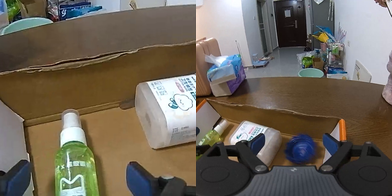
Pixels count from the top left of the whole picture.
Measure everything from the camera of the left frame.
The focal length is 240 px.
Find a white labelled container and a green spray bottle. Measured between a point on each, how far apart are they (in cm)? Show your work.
White labelled container: pixel (183, 115), depth ≈ 18.5 cm
Green spray bottle: pixel (77, 179), depth ≈ 16.0 cm
Offset in the image plane ≈ 9.7 cm
Depth offset = 18.5 − 16.0 = 2.5 cm
Straight-line distance = √(offset in the image plane² + depth offset²) = √(9.7² + 2.5²) = 10.0 cm
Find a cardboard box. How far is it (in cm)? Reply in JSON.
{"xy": [144, 73], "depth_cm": 23.0}
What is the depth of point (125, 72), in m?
0.222
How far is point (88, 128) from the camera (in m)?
0.232
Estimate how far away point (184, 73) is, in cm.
24.6
